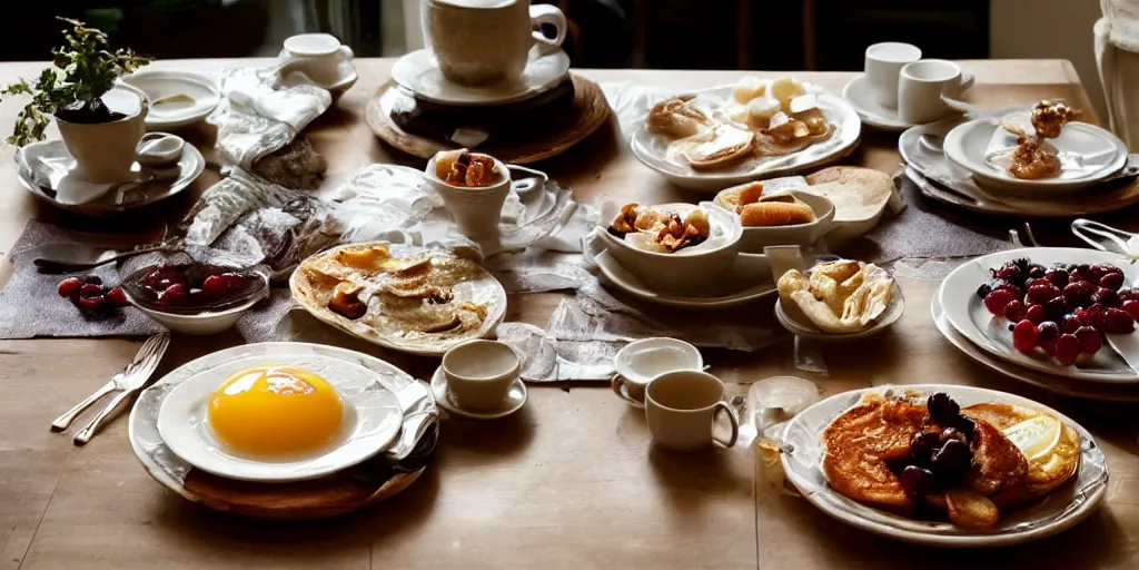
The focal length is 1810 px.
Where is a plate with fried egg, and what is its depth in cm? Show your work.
Position in the image: (280, 416)
Opposite edges: (157, 423), (400, 412)
Span in the image = sqrt((400 - 157)^2 + (423 - 412)^2) = 243 px
Physical span: about 20.9 cm
Depth = focal length * physical span / span in the image = 1810 * 20.9 / 243 = 155.7 cm
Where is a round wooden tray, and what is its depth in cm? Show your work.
Position in the image: (512, 151)
Opposite edges: (368, 125), (607, 117)
Span in the image = sqrt((607 - 368)^2 + (125 - 117)^2) = 239 px
Physical span: about 29.3 cm
Depth = focal length * physical span / span in the image = 1810 * 29.3 / 239 = 221.9 cm
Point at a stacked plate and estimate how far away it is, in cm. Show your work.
Position in the image: (251, 444)
Opposite edges: (129, 429), (436, 431)
Span in the image = sqrt((436 - 129)^2 + (431 - 429)^2) = 307 px
Physical span: about 26.2 cm
Depth = focal length * physical span / span in the image = 1810 * 26.2 / 307 = 154.5 cm
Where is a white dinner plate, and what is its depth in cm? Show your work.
Position in the image: (942, 532)
Opposite edges: (780, 458), (1101, 501)
Span in the image = sqrt((1101 - 780)^2 + (501 - 458)^2) = 324 px
Physical span: about 26.1 cm
Depth = focal length * physical span / span in the image = 1810 * 26.1 / 324 = 145.8 cm
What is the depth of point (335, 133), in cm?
225.2
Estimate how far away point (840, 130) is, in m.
2.152
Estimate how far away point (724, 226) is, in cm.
181.2
